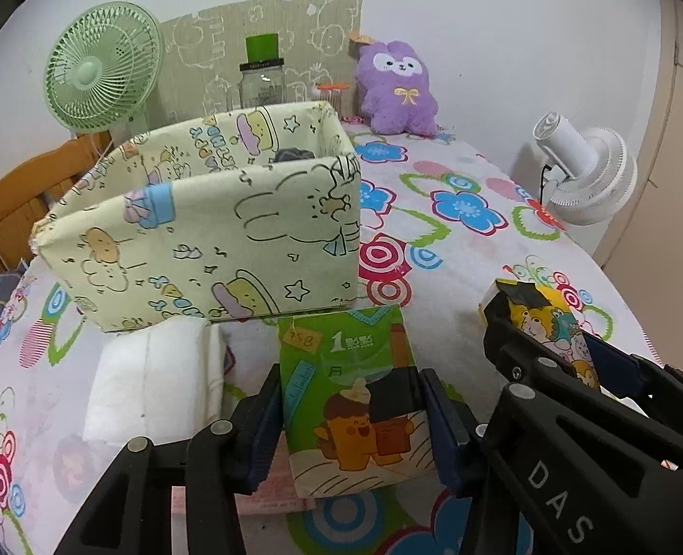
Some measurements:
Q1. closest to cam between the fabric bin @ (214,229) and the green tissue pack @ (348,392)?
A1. The green tissue pack.

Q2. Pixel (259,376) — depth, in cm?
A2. 14.9 cm.

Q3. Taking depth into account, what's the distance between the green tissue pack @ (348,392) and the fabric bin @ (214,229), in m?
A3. 0.091 m.

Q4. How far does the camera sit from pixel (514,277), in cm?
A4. 20.3 cm.

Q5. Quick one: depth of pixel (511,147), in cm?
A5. 63.6 cm.

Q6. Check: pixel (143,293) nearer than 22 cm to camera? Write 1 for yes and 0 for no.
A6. 1

